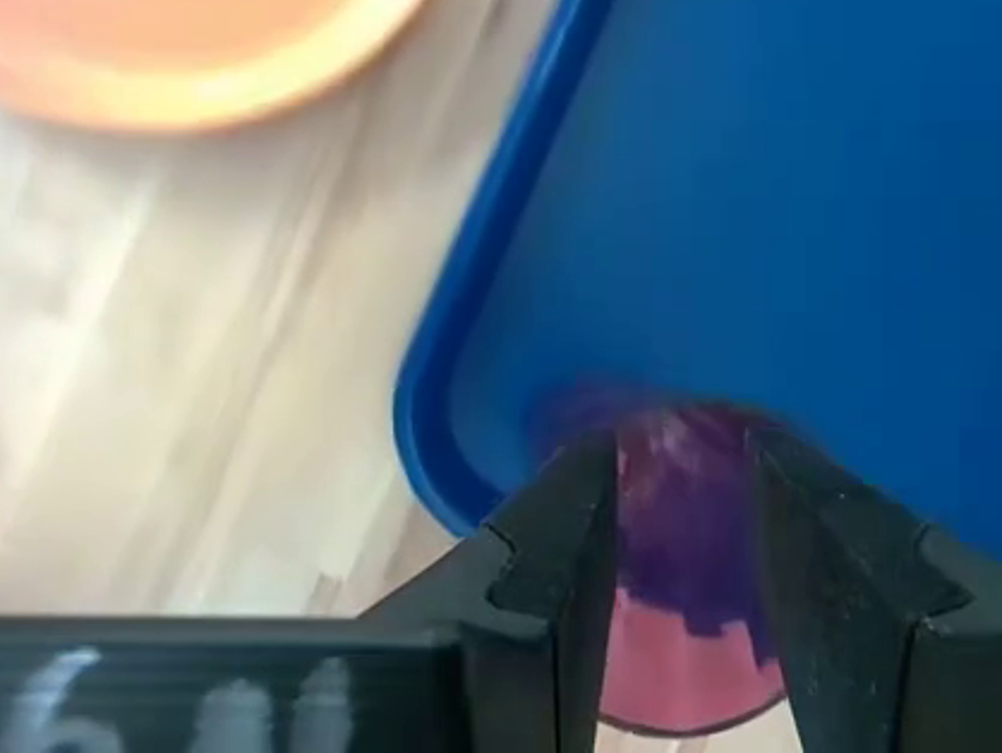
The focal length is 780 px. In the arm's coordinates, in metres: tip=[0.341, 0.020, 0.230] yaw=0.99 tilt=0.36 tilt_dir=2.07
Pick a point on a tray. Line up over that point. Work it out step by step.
Tray: at (871, 185)
Where the gripper would land: (549, 354)
Offset right in the image: about 0.156 m
Offset up in the image: about 0.079 m
Image right, in the arm's axes = (cos(yaw), sin(yaw)) = (cos(0.99), sin(0.99)) = (0.549, 0.836)
Image up, in the arm's axes = (-sin(yaw), cos(yaw)) = (-0.836, 0.549)
Move = offset right * image right + offset up * image up = 0.156 * (0.549, 0.836) + 0.079 * (-0.836, 0.549) = (0.020, 0.174) m
Goal = tip + move = (0.341, 0.020) + (0.020, 0.174) = (0.361, 0.194) m
Distance to move = sqrt(0.020^2 + 0.174^2) = 0.175 m
Lined up before moving (within 0.02 m)? 0.175 >= 0.02, so no
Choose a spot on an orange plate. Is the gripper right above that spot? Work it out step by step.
Orange plate: at (130, 8)
Where the gripper would land: (549, 354)
Offset right in the image: about -0.168 m
Offset up in the image: about 0.142 m
Image right, in the arm's axes = (cos(yaw), sin(yaw)) = (cos(0.99), sin(0.99)) = (0.549, 0.836)
Image up, in the arm's axes = (-sin(yaw), cos(yaw)) = (-0.836, 0.549)
Move = offset right * image right + offset up * image up = -0.168 * (0.549, 0.836) + 0.142 * (-0.836, 0.549) = (-0.211, -0.062) m
Goal = tip + move = (0.341, 0.020) + (-0.211, -0.062) = (0.130, -0.042) m
Distance to move = sqrt((-0.211)^2 + (-0.062)^2) = 0.220 m
Lined up (within 0.02 m)? 0.220 >= 0.02, so no
